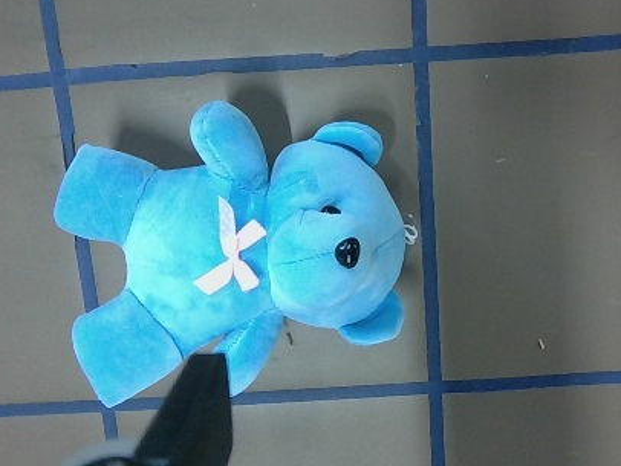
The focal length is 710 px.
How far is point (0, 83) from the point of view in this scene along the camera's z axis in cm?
48.7

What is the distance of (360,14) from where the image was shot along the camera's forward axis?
453 millimetres

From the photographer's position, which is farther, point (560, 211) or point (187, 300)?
point (560, 211)

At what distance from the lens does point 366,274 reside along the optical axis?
1.350 feet

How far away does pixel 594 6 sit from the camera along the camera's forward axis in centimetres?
43.8

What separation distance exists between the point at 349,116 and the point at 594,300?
0.21m

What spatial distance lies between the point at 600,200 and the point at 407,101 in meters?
0.15

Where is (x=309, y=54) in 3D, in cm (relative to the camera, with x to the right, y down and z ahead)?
(-0.1, -11.7, 46.1)

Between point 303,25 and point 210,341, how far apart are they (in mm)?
215

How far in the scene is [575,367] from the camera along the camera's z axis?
19.04 inches

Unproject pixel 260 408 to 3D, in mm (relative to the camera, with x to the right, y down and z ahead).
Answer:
(-34, 123, 511)

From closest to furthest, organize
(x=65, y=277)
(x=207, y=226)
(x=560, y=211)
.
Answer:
(x=207, y=226) → (x=560, y=211) → (x=65, y=277)

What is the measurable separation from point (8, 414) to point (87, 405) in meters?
0.06

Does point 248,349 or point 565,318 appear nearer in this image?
point 248,349

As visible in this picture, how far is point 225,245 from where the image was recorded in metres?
0.42

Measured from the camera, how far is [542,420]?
49.3 centimetres

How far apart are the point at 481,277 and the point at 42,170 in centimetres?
30.5

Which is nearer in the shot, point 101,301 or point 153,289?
point 153,289

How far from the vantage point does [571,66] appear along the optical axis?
44.7 cm

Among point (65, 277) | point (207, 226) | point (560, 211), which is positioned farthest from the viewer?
point (65, 277)

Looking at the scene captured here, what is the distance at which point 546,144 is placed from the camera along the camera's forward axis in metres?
0.46

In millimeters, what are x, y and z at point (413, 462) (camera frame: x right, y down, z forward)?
(74, 163, 507)

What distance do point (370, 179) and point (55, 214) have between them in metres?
0.19
